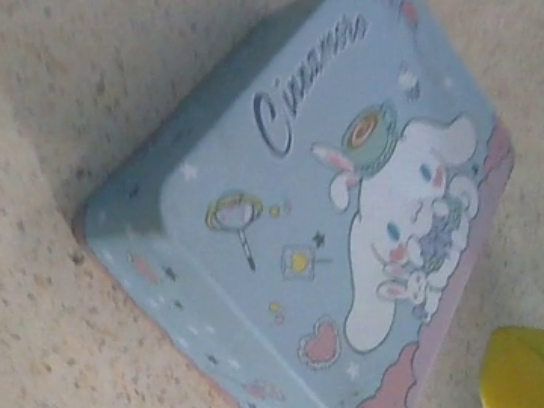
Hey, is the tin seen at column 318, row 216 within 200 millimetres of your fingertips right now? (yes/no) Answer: yes
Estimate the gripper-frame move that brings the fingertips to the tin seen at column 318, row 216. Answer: 39 millimetres to the right, then 45 millimetres down, then 104 millimetres forward
